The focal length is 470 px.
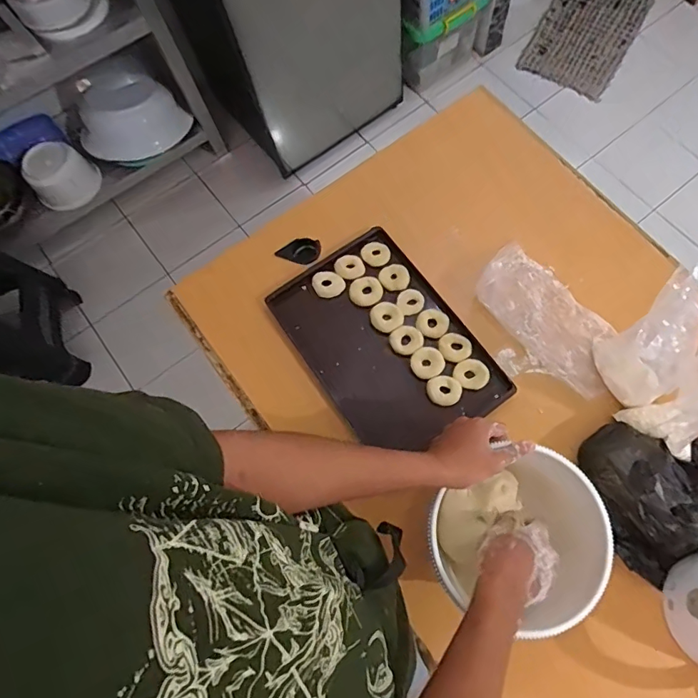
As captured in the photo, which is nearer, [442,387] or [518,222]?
[442,387]

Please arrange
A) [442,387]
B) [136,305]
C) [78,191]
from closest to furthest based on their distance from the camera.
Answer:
[442,387] → [78,191] → [136,305]

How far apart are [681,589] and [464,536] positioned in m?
0.299

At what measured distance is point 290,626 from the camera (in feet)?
1.026

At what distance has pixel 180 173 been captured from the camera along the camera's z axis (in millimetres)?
1674

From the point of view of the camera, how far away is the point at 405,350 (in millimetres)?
759

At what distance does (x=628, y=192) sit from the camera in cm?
156.4

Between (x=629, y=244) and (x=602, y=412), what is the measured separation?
1.037 feet

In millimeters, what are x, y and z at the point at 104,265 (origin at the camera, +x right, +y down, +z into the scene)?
(-865, -300, 1762)

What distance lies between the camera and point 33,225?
1551 mm

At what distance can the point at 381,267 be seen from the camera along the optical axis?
2.665 ft

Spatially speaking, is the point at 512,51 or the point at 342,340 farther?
the point at 512,51

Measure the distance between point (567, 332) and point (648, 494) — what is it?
27.1cm

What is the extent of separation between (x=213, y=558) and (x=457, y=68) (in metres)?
1.975

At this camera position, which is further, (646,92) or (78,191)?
(646,92)

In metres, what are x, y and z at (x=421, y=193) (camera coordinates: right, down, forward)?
(0.132, -0.279, 0.830)

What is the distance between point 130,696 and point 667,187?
6.407 feet

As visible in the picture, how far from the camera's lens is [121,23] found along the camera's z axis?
47.91 inches

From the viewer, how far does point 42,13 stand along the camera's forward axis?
1204 mm

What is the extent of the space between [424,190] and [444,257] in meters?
0.126

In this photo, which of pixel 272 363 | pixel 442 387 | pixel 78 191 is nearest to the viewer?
pixel 442 387

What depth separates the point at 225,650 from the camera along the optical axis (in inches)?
10.35

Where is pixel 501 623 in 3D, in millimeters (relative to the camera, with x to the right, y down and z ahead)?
(152, 271, 458)
